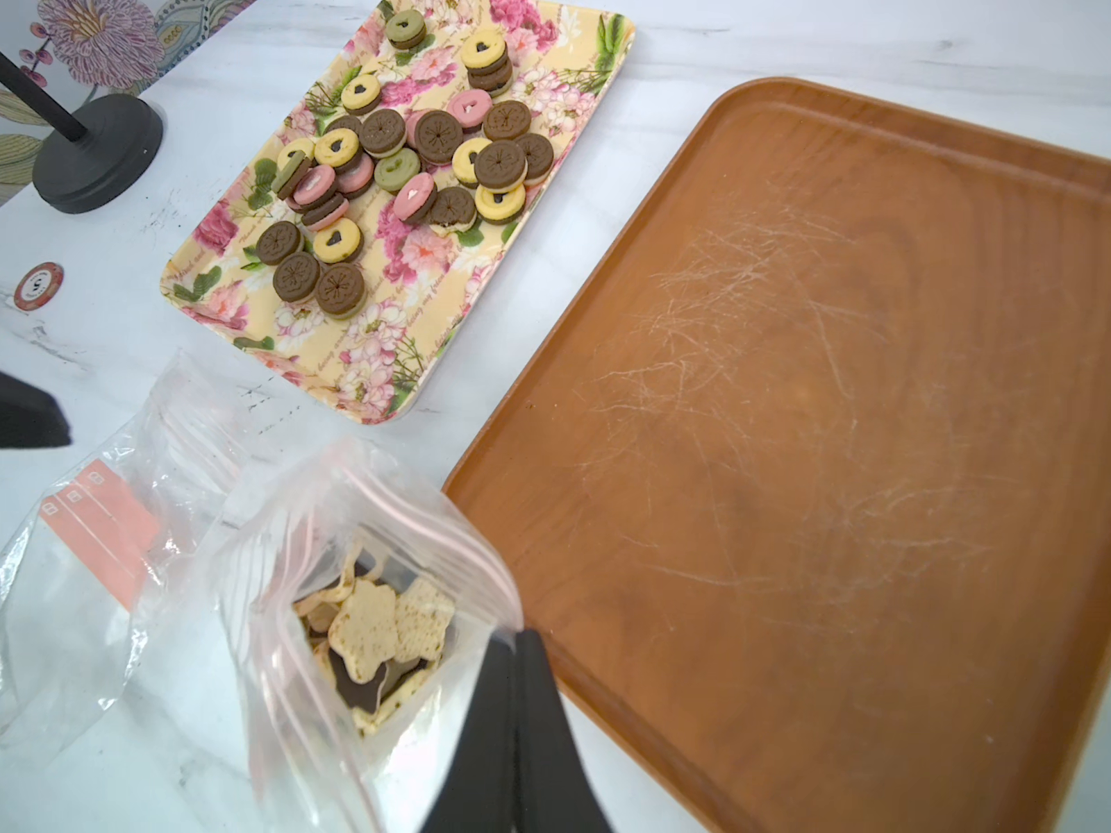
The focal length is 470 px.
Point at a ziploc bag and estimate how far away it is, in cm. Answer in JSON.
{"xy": [129, 513], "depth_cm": 25.2}
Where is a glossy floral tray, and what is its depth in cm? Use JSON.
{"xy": [360, 362], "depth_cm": 26.7}
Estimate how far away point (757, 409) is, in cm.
21.0
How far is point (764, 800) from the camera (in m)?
0.16
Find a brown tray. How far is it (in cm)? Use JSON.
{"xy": [814, 475], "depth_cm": 19.5}
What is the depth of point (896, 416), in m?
0.20
